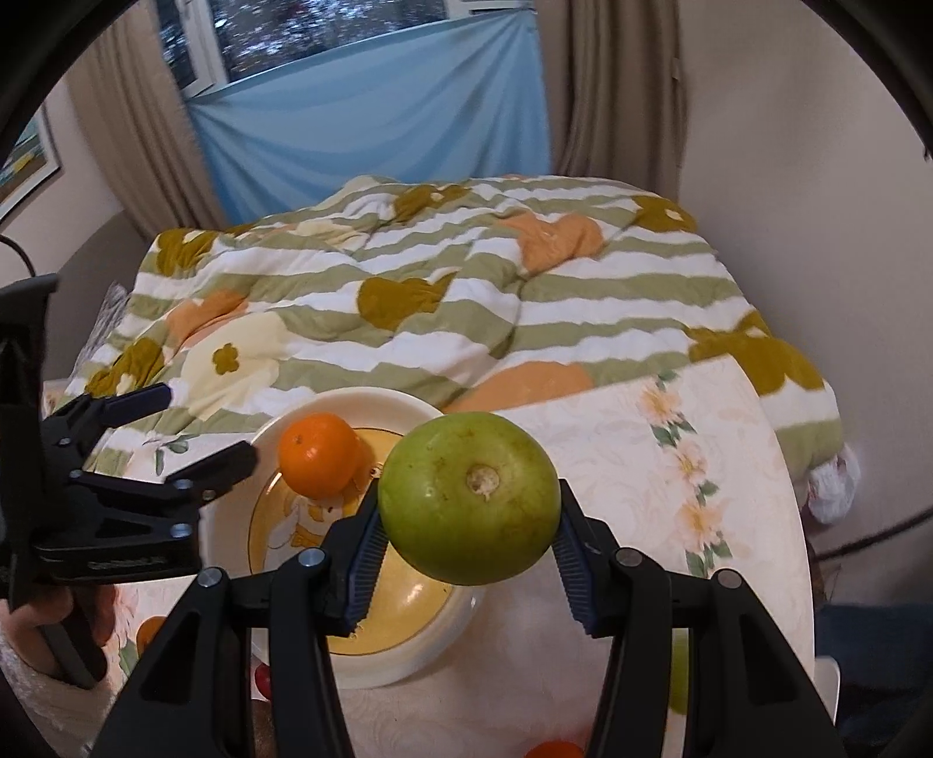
[request] How about the green apple, does it exceed 3 centimeters across? True or false?
[reply] True.
